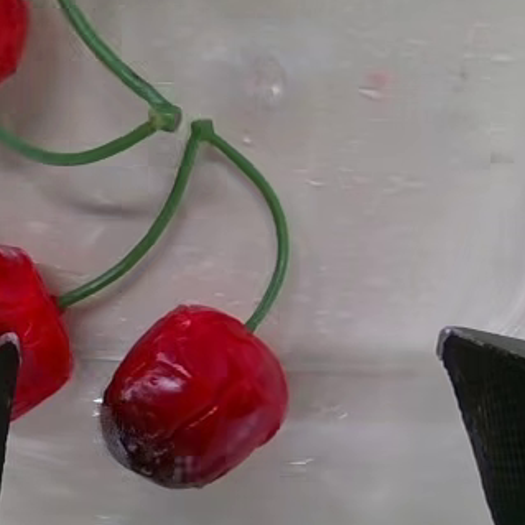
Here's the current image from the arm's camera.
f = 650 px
With pixel rows counted downward from the top edge, which has the larger row number, the green stem near x=165, y=112 or the red cherry near x=198, y=392? The red cherry
If the image were displayed upside down on a monitor, which of the red cherry near x=198, y=392 or the green stem near x=165, y=112 would a viewer see further up the screen? The red cherry
